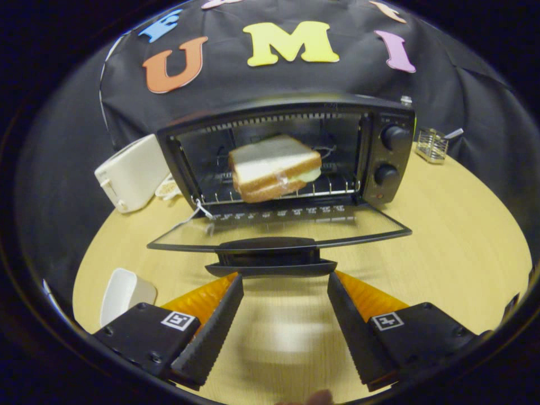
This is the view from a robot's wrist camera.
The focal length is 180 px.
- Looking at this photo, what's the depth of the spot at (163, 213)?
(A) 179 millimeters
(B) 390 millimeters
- B
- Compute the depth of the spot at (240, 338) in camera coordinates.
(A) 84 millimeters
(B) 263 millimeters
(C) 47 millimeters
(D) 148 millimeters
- D
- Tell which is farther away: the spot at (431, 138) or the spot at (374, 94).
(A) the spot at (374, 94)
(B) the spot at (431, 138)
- A
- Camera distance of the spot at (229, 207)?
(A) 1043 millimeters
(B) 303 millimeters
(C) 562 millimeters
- B
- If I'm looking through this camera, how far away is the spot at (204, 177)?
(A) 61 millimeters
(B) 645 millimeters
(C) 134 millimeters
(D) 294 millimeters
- D
